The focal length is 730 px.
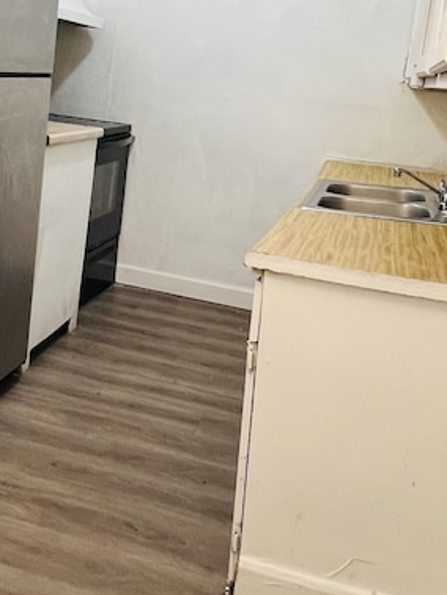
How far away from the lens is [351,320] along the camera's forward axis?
1.80 m

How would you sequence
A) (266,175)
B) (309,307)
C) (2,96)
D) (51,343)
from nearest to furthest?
(309,307) < (2,96) < (51,343) < (266,175)

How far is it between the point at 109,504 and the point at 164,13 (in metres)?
2.73

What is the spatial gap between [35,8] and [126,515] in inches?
66.7

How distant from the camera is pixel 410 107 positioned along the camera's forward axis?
3843 mm

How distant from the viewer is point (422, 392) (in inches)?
71.2

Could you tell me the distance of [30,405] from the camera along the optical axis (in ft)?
9.39

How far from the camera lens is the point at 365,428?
186cm

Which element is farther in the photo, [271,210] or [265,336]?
[271,210]

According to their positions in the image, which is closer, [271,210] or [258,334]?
[258,334]

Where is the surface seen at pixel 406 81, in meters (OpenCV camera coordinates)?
(0.93, -1.10, 3.68)

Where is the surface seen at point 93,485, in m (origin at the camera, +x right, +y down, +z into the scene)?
(-0.41, 0.57, 2.43)

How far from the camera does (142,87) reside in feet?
13.4

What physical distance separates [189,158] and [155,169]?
0.72 feet

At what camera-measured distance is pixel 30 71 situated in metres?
2.51

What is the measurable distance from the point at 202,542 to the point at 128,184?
245 cm

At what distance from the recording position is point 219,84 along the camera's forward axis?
3993 mm

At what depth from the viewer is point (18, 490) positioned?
233cm

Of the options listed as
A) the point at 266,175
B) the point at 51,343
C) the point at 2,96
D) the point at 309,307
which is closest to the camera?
the point at 309,307

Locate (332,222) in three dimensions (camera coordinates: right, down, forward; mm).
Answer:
(333, -238, 2296)

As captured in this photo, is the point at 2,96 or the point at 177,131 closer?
the point at 2,96

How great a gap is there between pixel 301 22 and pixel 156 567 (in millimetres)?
2831

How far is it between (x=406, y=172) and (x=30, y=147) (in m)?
1.94
